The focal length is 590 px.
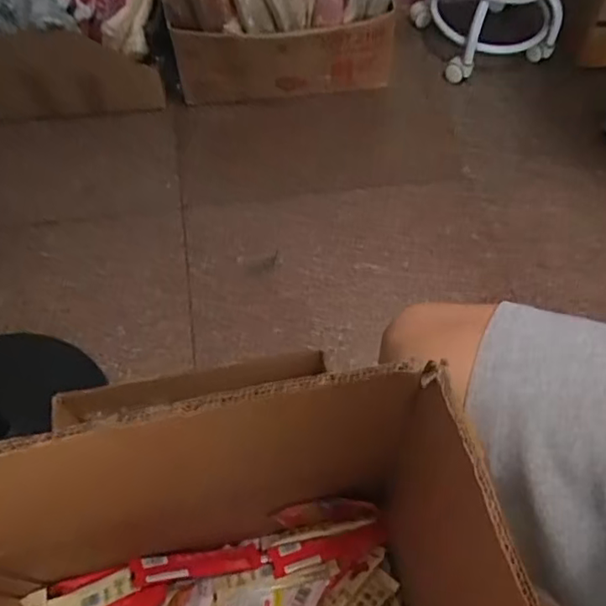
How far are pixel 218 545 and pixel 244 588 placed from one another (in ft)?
0.18

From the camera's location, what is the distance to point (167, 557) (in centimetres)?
62.3

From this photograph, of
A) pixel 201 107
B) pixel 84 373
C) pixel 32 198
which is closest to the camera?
pixel 84 373

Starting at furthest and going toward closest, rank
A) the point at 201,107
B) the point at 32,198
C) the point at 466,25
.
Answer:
the point at 466,25 > the point at 201,107 > the point at 32,198

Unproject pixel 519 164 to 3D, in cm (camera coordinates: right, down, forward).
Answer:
(52.0, -32.7, 139.8)

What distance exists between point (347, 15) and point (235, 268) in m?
0.66

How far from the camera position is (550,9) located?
154.0 centimetres

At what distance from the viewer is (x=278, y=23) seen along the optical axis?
4.332 feet

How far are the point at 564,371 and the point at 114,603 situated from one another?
495mm

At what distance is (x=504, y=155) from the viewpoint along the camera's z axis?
1.41 meters

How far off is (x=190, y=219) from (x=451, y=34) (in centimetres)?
86.4

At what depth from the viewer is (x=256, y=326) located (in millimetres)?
1118

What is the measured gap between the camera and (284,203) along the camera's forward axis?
4.269 feet

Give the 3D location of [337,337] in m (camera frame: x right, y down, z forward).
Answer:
(0.068, 0.066, 1.099)

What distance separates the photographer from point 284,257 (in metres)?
1.20

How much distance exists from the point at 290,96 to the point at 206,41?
24.9 centimetres

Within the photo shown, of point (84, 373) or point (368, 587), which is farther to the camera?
point (84, 373)

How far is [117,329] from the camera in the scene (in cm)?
110.7

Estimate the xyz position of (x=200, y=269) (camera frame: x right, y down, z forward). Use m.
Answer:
(-0.197, -0.064, 1.200)

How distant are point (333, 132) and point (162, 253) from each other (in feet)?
1.77

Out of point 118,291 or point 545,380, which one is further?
point 118,291

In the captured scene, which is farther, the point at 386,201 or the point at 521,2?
the point at 521,2

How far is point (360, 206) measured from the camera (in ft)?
4.27
